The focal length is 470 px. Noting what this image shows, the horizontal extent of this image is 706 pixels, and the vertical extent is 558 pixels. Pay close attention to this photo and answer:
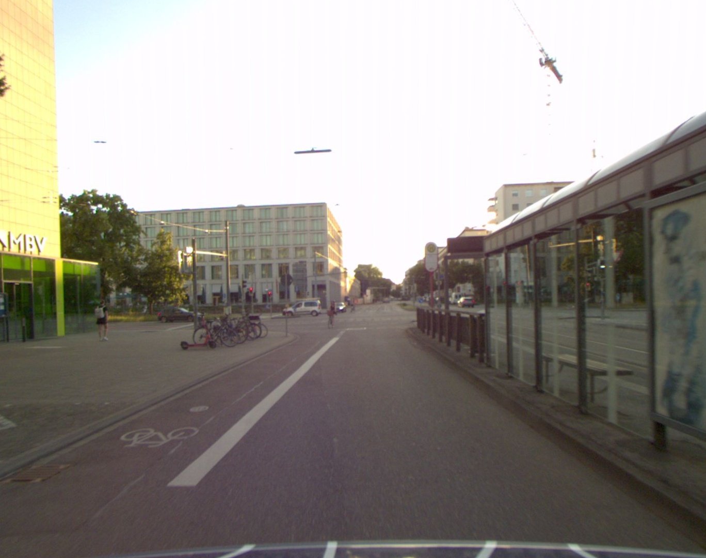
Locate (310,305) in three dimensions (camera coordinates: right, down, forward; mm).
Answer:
(-4857, 3120, 51803)

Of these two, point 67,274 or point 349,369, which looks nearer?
point 349,369

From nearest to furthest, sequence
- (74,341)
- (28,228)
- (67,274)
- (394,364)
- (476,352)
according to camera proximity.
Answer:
1. (476,352)
2. (394,364)
3. (74,341)
4. (67,274)
5. (28,228)

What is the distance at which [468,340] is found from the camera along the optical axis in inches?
447

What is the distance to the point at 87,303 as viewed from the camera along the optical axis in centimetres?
2497

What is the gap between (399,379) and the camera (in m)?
9.77

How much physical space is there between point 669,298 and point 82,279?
2636 centimetres

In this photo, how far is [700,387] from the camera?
3481 mm

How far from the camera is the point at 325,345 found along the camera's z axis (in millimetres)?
17561

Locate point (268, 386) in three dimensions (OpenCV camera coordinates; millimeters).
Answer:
(-1724, 2163, 9145)

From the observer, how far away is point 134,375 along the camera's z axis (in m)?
10.6

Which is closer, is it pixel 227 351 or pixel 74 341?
pixel 227 351

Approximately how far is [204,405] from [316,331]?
18.8 m

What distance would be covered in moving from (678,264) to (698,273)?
0.21 meters

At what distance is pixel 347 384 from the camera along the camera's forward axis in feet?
30.0

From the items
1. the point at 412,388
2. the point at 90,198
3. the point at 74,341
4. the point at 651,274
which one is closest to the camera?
the point at 651,274

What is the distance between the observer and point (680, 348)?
3.71 metres

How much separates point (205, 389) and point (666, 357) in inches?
301

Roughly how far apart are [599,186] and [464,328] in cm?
672

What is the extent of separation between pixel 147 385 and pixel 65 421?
2.66 meters

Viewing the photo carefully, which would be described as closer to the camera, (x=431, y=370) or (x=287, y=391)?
(x=287, y=391)

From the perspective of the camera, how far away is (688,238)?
143 inches

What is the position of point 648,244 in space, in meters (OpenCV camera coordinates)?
(2.48, -0.28, 4.12)
